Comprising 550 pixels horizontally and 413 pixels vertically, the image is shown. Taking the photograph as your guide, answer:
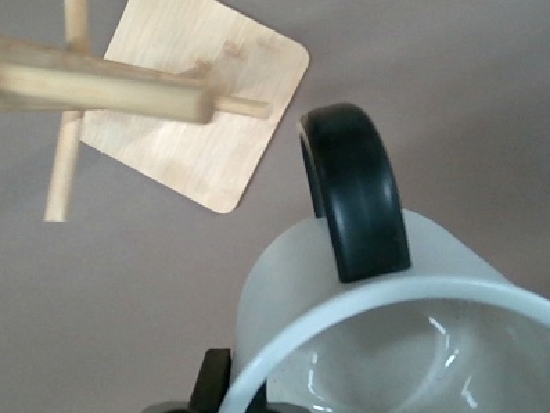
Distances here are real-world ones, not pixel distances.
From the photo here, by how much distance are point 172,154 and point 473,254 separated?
36.3cm

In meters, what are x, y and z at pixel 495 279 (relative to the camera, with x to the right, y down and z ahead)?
(0.046, 0.015, 0.114)

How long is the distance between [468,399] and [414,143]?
304 mm

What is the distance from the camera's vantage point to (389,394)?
0.198m

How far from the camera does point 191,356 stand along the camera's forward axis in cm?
51.0

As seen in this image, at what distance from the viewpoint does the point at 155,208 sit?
48.8 centimetres

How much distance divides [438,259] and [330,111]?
1.68 inches

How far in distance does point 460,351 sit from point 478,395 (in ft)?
0.050

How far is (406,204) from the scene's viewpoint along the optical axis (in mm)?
468

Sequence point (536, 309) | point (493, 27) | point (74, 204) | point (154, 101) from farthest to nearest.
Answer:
point (74, 204), point (493, 27), point (154, 101), point (536, 309)

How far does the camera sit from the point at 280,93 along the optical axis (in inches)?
17.74

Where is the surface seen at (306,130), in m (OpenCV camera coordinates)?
(0.007, -0.018, 0.125)

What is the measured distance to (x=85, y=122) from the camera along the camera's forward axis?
470mm

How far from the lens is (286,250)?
0.507ft

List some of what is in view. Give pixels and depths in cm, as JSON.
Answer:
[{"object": "cup", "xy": [442, 412], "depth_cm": 18.8}]

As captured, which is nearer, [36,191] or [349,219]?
[349,219]

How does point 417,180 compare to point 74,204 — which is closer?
point 417,180

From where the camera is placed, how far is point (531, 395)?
15.8 centimetres
